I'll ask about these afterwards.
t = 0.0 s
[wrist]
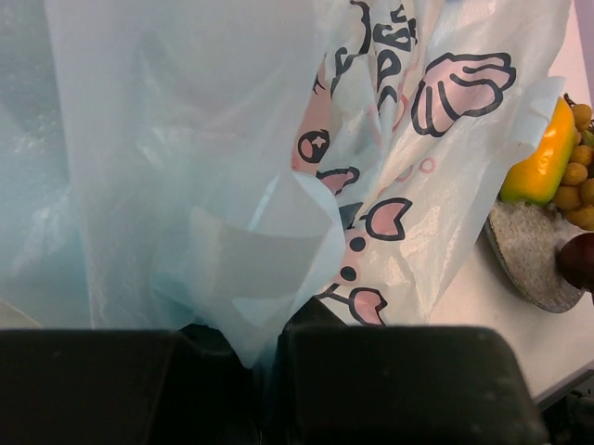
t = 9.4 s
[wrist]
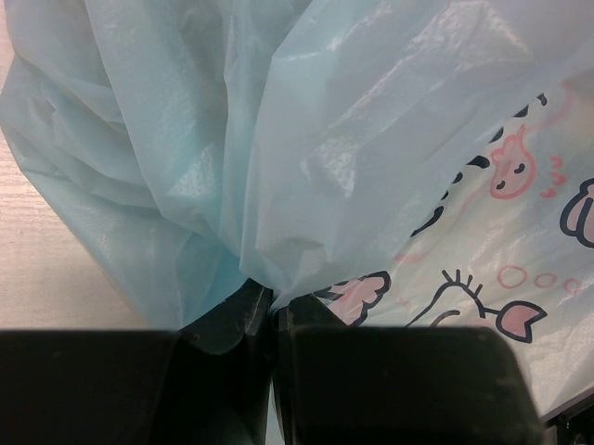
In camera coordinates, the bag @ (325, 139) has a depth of 13 centimeters.
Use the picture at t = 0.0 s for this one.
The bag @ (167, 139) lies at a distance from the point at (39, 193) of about 6 centimeters.
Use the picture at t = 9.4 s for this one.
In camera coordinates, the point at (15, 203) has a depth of 15 centimeters.
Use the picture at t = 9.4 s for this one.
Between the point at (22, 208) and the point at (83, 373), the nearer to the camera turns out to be the point at (83, 373).
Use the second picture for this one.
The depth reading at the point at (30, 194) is 15 centimeters.
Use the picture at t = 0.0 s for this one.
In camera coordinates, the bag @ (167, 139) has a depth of 13 centimeters.
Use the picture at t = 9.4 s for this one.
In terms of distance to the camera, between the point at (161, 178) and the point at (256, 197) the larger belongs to the point at (161, 178).
